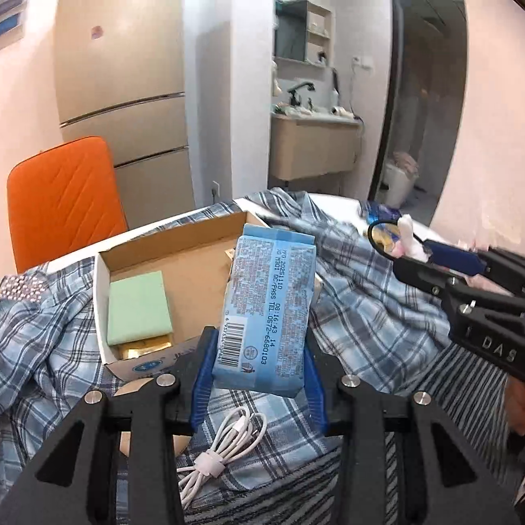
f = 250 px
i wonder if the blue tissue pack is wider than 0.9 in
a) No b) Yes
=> b
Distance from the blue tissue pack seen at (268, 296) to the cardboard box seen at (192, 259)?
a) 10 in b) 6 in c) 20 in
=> a
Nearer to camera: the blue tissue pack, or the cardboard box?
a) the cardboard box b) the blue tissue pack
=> b
